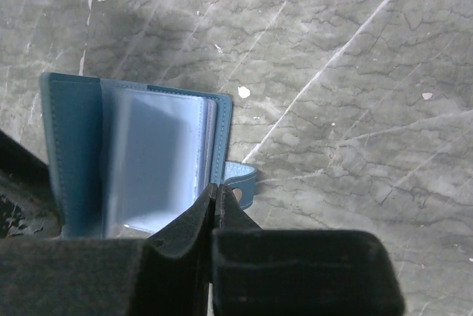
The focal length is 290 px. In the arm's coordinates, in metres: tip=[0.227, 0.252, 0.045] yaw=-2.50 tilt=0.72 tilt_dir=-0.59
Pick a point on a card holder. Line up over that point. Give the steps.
Card holder: at (90, 106)
Spot straight below the gripper: (237, 175)
Gap right in the picture: about -0.078 m
Gap up in the picture: about 0.043 m
Picture right, in the arm's axes = (cos(yaw), sin(yaw)) = (cos(-2.50), sin(-2.50)) = (-0.801, -0.598)
Picture up, in the arm's axes = (-sin(yaw), cos(yaw)) = (0.598, -0.801)
Move = gap right * picture right + gap up * picture up = -0.078 * (-0.801, -0.598) + 0.043 * (0.598, -0.801) = (0.088, 0.012) m
New position = tip + move = (0.227, 0.252) + (0.088, 0.012) = (0.315, 0.264) m
Length of the move = sqrt(0.088^2 + 0.012^2) = 0.089 m
Lined up already (within 0.02 m)? 0.089 >= 0.02, so no
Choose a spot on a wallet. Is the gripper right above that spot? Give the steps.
Wallet: at (137, 135)
Spot straight below the gripper: (237, 175)
Gap right in the picture: about -0.064 m
Gap up in the picture: about 0.025 m
Picture right, in the arm's axes = (cos(yaw), sin(yaw)) = (cos(-2.50), sin(-2.50)) = (-0.801, -0.598)
Picture up, in the arm's axes = (-sin(yaw), cos(yaw)) = (0.598, -0.801)
Move = gap right * picture right + gap up * picture up = -0.064 * (-0.801, -0.598) + 0.025 * (0.598, -0.801) = (0.066, 0.018) m
New position = tip + move = (0.227, 0.252) + (0.066, 0.018) = (0.293, 0.270) m
Length of the move = sqrt(0.066^2 + 0.018^2) = 0.068 m
Lined up (within 0.02 m)? 0.068 >= 0.02, so no
